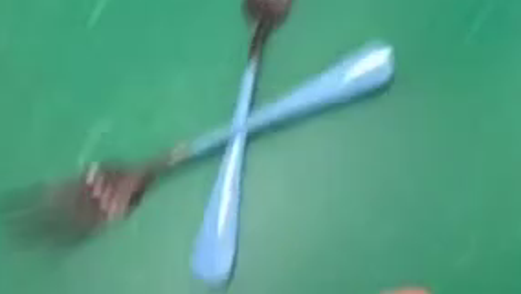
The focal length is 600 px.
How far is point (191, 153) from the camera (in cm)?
25.8
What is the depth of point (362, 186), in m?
0.262
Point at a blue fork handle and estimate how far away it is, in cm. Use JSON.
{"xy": [215, 252], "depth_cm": 24.7}
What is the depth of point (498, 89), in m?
0.280
